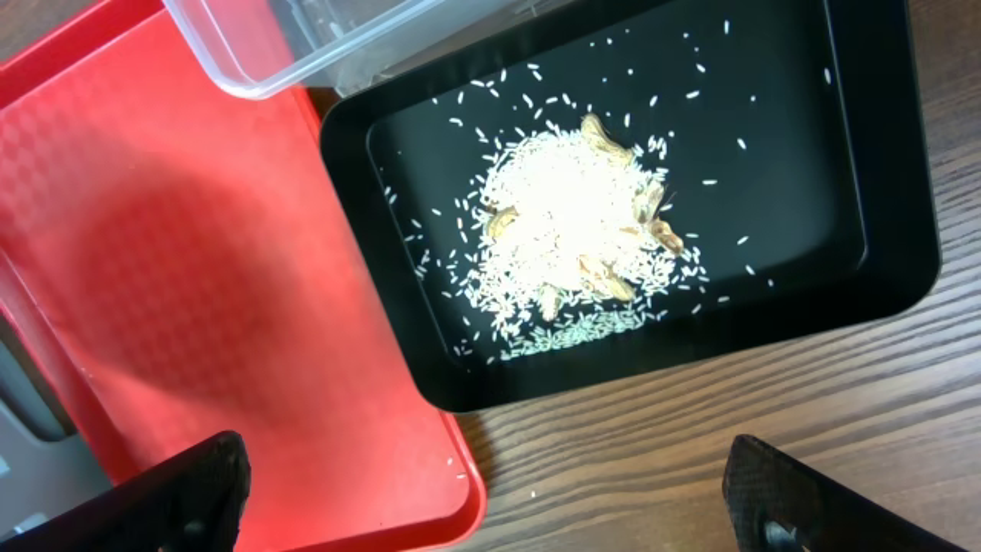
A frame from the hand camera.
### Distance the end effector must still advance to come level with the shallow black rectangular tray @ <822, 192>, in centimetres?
18.3

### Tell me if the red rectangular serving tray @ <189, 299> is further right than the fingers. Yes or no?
no

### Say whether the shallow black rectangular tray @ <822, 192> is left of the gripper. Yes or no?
no

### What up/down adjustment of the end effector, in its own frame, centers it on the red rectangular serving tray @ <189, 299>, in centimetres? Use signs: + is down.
8.9

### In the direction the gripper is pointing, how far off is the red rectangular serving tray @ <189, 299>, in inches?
9.3

